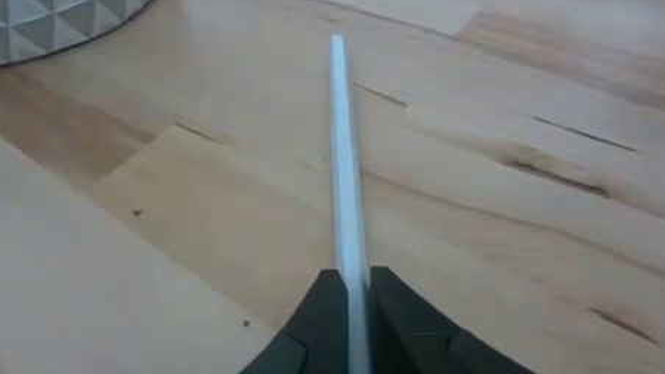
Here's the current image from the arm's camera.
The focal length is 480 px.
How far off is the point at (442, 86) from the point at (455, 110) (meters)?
0.010 m
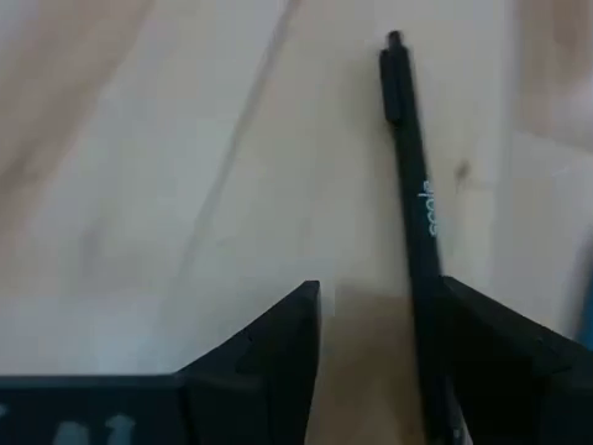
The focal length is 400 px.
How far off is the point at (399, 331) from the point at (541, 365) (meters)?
0.054 m
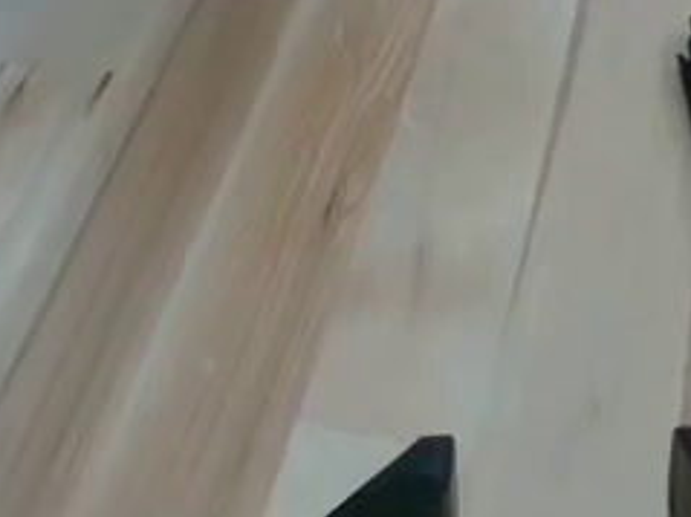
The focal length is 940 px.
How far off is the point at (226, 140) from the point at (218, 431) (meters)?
0.093 m
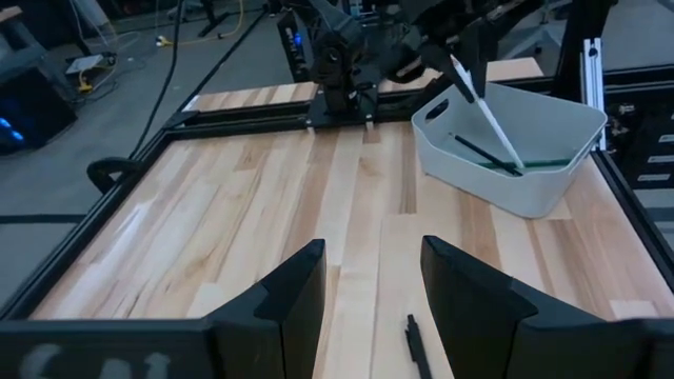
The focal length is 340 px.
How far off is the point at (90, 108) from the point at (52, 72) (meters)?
0.428 m
